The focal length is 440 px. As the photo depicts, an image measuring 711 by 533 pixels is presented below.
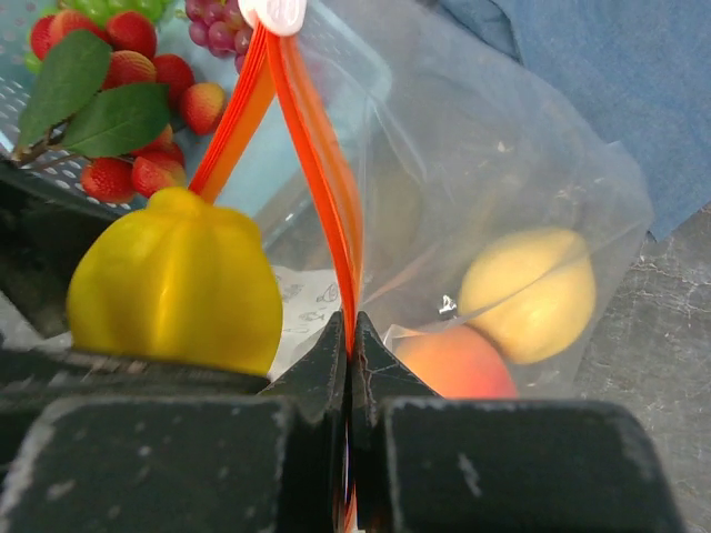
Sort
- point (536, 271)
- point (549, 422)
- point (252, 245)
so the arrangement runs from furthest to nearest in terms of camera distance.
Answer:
point (536, 271) > point (252, 245) > point (549, 422)

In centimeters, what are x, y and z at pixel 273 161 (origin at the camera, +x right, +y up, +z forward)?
(-6.3, 8.3, 33.7)

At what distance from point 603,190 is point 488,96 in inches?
3.90

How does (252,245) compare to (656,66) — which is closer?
(252,245)

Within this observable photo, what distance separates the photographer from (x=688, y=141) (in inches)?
10.86

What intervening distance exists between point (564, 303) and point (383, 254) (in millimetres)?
117

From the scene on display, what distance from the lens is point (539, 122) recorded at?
28.7cm

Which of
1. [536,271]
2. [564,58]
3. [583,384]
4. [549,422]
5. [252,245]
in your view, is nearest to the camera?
[549,422]

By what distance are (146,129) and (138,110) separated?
0.041ft

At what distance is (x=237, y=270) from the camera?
0.122 metres

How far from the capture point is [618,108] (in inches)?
11.08

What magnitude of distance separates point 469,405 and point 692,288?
0.340 m

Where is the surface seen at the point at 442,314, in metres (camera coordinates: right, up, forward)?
(0.057, -0.031, 0.283)

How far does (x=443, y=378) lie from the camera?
0.785ft

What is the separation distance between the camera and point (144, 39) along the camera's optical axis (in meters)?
0.316

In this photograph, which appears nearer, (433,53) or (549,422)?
(549,422)

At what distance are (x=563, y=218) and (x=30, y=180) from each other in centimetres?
28.6

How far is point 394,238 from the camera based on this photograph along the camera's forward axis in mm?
301

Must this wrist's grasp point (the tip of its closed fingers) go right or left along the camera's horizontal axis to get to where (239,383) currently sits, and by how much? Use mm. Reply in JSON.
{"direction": "left", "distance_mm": 29}

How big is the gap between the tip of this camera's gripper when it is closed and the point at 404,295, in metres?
0.147

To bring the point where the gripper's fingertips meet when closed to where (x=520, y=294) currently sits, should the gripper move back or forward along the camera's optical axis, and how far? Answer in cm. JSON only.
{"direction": "forward", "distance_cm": 10.4}

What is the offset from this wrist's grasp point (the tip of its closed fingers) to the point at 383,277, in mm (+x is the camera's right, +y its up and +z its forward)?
(21, 11, 146)

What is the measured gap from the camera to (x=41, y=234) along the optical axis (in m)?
0.142

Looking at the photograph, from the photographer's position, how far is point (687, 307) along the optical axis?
293 millimetres

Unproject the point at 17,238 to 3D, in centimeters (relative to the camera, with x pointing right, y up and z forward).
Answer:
(-11.1, 1.0, 14.0)

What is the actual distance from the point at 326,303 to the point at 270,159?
0.122 meters

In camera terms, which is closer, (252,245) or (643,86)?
(252,245)
